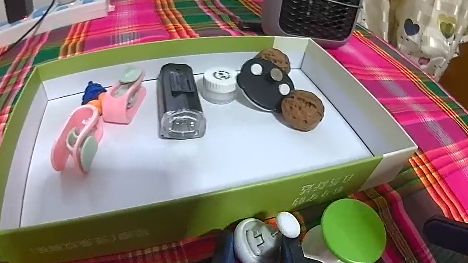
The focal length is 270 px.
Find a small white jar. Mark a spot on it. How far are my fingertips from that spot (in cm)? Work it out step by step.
Where the fingertips would meet: pixel (256, 240), depth ≈ 13.1 cm
Small white jar: pixel (218, 81), depth ≈ 18.6 cm
Forward = object depth − fingertip depth = 18.6 − 13.1 = 5.5 cm
Right of the fingertips ≈ -2.7 cm
Down from the fingertips ≈ -9.7 cm
Total distance = √(forward² + right² + down²) = √(5.5² + (-2.7)² + (-9.7)²) = 11.5 cm
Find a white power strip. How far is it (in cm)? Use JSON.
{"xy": [91, 7], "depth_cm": 27.8}
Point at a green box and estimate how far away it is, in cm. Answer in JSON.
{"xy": [150, 190], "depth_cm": 14.1}
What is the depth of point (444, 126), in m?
0.251
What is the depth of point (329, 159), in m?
0.180
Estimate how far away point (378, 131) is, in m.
0.180
